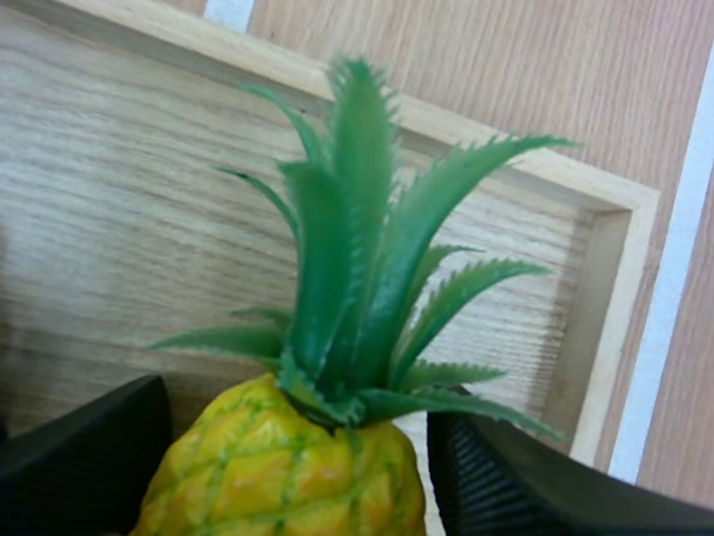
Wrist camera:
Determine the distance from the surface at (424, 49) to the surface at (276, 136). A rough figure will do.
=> It's about 5 centimetres.
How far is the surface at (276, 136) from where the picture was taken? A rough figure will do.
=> Around 12 centimetres.
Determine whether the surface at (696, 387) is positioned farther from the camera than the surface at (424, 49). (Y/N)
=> Y
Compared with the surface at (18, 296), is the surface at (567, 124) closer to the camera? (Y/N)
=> N
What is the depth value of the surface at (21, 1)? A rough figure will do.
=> Its depth is about 11 centimetres.
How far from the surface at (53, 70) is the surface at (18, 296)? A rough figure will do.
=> Best guess: 6 centimetres.
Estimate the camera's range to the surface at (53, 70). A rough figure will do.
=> 11 centimetres, roughly.
